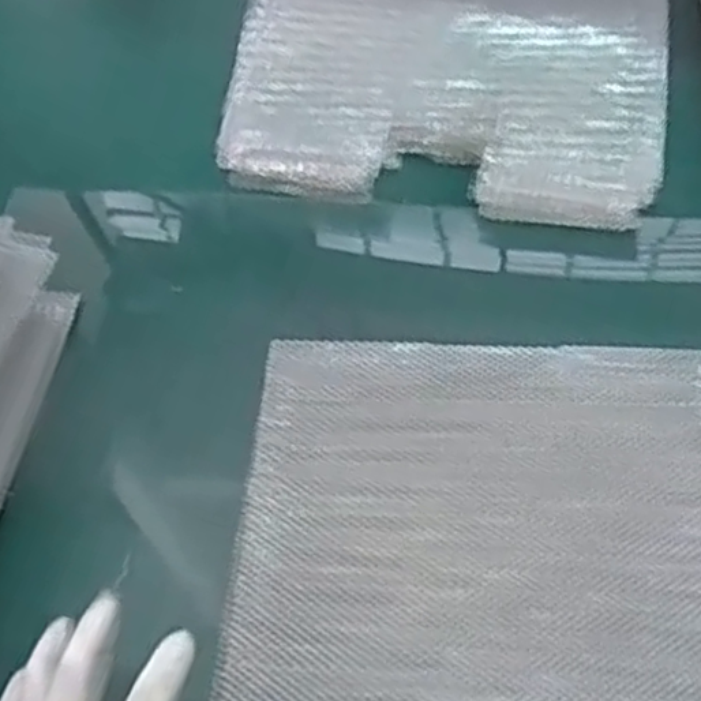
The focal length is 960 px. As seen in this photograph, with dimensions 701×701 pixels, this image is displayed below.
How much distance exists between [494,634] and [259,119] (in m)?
0.352

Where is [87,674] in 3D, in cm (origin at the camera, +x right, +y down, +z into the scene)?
(-10.1, 12.5, 38.7)

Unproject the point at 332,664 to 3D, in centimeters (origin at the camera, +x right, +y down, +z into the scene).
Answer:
(-0.8, 15.6, 48.4)

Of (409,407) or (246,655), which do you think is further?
(409,407)

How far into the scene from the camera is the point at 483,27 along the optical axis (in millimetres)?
630

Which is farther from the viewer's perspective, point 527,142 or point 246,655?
point 527,142

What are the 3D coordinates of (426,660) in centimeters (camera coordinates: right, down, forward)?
(3.8, 15.5, 48.4)

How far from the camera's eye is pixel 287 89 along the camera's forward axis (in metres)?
0.624

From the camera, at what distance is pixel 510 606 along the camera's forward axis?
1.621 ft

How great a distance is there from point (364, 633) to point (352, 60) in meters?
0.362

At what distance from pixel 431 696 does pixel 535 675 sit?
5.3 cm

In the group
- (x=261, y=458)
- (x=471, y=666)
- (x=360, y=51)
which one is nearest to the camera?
(x=471, y=666)

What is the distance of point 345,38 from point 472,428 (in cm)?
27.8

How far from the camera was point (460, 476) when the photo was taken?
0.532m

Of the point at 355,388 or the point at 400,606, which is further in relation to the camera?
the point at 355,388

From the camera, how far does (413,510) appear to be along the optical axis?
1.712ft

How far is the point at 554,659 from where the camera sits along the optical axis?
1.576ft

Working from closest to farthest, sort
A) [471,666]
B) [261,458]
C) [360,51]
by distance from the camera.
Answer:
[471,666]
[261,458]
[360,51]

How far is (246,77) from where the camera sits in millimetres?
631

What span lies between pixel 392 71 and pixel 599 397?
254mm

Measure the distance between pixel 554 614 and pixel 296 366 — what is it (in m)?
0.202

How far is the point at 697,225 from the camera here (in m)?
0.627

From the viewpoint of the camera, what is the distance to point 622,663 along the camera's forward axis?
47.6cm
